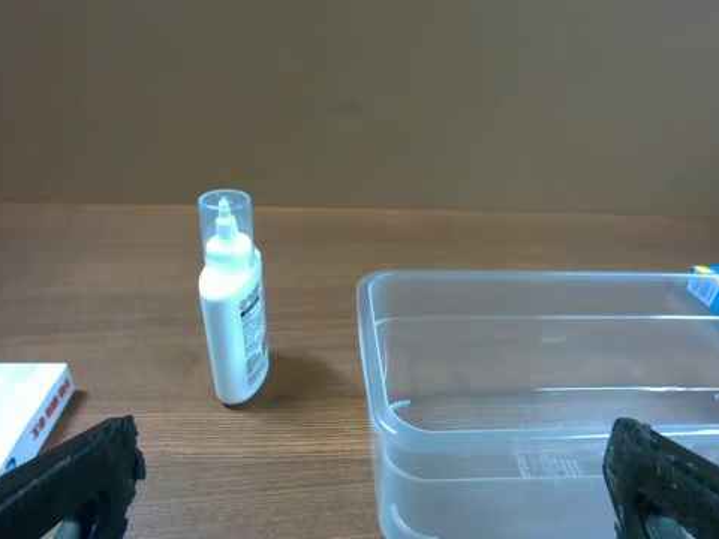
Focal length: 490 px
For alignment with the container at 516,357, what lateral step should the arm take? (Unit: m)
Around 0.097 m right.

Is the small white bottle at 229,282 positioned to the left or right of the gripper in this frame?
Should be left.

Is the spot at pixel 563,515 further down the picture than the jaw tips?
Yes.

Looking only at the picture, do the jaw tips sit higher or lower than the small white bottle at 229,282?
The jaw tips are lower in the picture.

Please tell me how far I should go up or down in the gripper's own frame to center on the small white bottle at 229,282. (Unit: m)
Shift 0.059 m down.

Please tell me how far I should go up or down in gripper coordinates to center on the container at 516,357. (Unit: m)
Go 0.131 m down.

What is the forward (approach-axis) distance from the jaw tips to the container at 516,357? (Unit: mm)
206 mm more.

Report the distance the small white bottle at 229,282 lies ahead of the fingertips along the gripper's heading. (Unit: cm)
18.2 cm along the approach axis.

